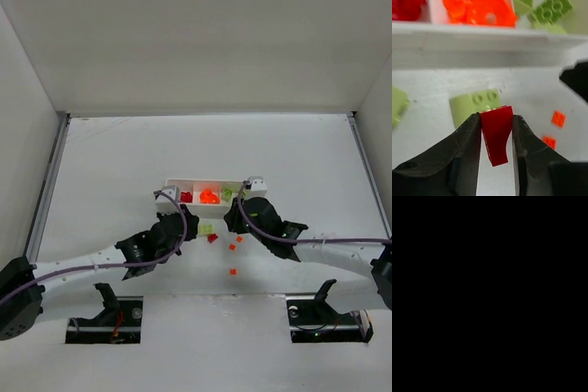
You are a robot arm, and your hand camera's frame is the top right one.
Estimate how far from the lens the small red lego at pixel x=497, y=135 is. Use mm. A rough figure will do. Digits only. 145
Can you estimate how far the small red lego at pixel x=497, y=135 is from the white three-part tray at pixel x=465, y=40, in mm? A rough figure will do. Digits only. 120
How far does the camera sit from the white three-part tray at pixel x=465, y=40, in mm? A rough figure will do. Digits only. 233
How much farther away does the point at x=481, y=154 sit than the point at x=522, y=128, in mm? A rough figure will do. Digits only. 143
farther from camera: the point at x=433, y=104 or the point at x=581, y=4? point at x=581, y=4
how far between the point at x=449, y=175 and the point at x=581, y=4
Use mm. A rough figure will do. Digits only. 296
